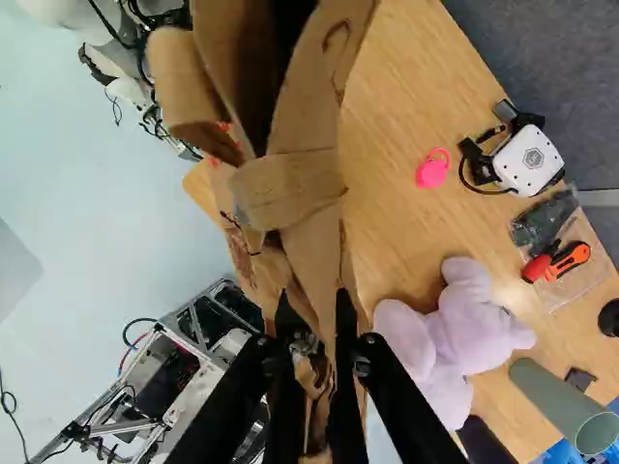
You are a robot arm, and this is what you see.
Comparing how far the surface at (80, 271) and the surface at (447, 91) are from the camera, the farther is the surface at (80, 271).
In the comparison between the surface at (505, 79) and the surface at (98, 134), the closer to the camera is the surface at (505, 79).
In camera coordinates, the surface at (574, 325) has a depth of 49.9 centimeters.
